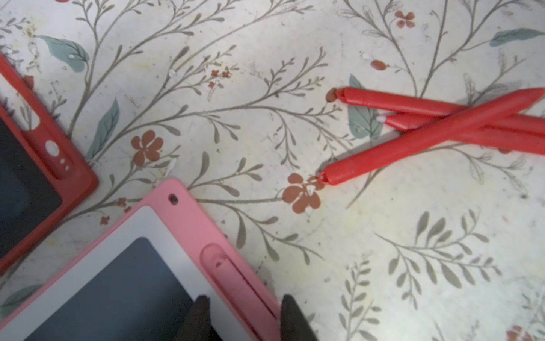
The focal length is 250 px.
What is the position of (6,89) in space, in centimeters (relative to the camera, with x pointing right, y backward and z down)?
(-12.9, -10.7, -3.7)

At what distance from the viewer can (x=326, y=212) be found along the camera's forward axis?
0.118m

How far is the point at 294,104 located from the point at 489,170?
3.82 inches

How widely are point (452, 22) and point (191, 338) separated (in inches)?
7.47

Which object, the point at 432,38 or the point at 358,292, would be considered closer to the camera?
the point at 358,292

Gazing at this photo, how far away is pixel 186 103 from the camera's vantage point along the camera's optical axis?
119 millimetres

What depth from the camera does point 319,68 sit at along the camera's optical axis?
13.3 centimetres

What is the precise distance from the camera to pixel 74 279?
9.2 centimetres

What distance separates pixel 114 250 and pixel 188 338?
0.163 feet

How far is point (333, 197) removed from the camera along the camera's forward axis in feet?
0.393

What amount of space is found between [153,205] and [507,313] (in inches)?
6.11

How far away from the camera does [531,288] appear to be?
124 mm

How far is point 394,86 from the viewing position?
0.137 m

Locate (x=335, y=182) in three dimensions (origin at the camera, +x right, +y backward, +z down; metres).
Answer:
(0.027, -0.118, 0.005)

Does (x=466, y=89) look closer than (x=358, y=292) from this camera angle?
No

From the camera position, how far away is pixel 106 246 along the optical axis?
9.7 cm

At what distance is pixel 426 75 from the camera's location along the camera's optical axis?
0.141m

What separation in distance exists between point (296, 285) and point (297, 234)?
20 mm

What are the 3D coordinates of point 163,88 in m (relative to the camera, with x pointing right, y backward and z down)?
(-0.055, -0.119, -0.038)
